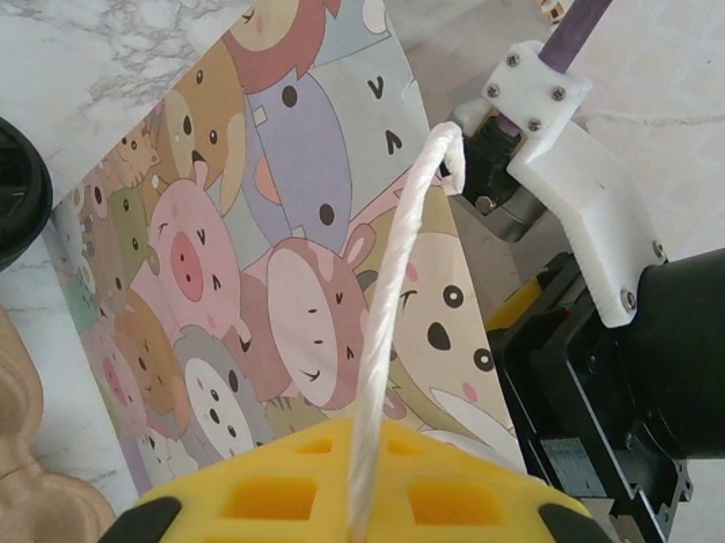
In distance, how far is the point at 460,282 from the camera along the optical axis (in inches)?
4.79

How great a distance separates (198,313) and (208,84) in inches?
3.19

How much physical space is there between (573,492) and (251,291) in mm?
109

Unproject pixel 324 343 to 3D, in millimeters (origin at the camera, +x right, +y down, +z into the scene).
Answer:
(-11, 20, 150)

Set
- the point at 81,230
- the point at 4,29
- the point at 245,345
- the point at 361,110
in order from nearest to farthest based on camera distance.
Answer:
the point at 361,110 < the point at 245,345 < the point at 81,230 < the point at 4,29

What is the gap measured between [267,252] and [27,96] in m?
0.258

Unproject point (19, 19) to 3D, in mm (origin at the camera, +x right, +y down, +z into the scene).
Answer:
(-214, -157, 328)

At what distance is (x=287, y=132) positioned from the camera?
0.145m

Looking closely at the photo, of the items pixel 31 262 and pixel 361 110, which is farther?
pixel 31 262

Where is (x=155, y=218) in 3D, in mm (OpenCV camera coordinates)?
(-81, -21, 205)

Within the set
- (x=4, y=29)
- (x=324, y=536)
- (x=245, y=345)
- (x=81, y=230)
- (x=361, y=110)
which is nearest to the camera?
(x=324, y=536)

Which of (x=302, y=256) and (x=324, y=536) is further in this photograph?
(x=302, y=256)

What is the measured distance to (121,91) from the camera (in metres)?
0.366

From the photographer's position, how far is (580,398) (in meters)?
0.124

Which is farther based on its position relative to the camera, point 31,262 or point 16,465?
point 31,262

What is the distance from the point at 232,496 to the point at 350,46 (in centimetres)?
10.3

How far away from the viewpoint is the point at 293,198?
0.149 meters

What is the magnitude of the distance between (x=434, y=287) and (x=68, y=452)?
0.265 metres

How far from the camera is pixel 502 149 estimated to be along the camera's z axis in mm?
146

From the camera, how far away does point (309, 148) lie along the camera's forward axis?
0.141m

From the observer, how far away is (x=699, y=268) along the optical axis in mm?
136

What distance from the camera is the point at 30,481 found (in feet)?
0.779

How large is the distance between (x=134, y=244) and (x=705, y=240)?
549 millimetres
